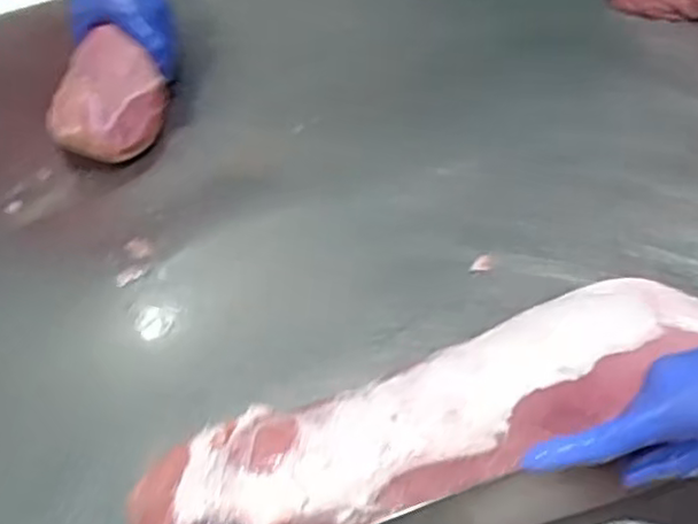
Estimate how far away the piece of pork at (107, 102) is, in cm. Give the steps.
Edge pixels: (128, 35), (74, 155)
Real size ~ 13.7 cm
Apparent size = sqrt((128 - 74)**2 + (155 - 35)**2) = 132 px
Focal length ~ 750 px
Depth = focal length * real size / apparent size = 750 * 13.7 / 132 = 77.8 cm
